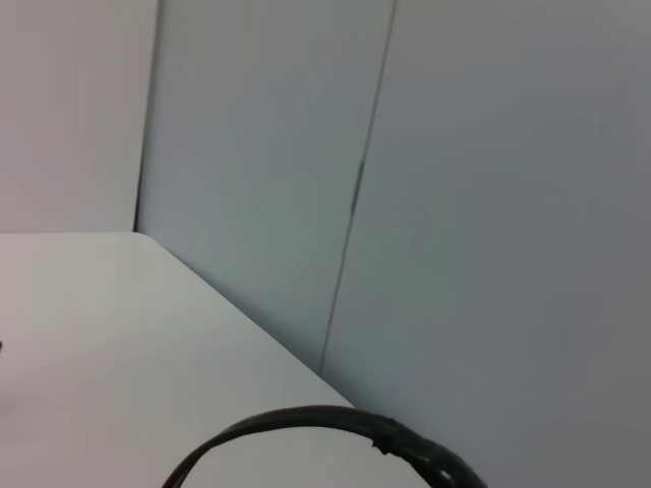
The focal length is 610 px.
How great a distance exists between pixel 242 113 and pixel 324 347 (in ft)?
0.881

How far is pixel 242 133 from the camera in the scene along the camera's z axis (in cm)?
67.1

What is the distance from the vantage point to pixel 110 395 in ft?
1.573

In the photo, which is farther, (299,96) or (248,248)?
(248,248)

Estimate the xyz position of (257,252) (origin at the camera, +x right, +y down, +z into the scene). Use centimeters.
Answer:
(-8.1, 0.8, 66.6)

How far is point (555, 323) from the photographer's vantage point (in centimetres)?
40.7

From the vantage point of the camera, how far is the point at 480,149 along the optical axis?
444mm

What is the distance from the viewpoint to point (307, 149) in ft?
1.936

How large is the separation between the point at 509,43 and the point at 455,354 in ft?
0.750

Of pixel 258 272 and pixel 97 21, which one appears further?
pixel 97 21

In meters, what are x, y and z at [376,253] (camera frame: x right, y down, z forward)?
(0.039, 0.007, 0.531)

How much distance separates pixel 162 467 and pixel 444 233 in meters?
0.261

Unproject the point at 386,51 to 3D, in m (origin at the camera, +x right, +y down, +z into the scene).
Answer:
(0.044, -0.159, 0.507)

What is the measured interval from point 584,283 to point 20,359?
43.0 cm

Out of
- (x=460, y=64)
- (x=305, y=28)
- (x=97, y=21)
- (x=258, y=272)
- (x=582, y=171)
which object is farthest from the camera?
(x=97, y=21)

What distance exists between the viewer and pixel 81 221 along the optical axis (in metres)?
0.821

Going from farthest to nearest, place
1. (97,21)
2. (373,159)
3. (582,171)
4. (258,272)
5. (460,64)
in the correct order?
1. (97,21)
2. (258,272)
3. (373,159)
4. (460,64)
5. (582,171)

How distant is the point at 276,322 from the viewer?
0.649 m

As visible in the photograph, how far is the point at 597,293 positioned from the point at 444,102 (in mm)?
179

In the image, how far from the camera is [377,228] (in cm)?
52.7

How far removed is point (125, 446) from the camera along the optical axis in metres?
0.426

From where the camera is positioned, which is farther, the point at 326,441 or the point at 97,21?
the point at 97,21

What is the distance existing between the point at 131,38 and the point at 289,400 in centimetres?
50.7
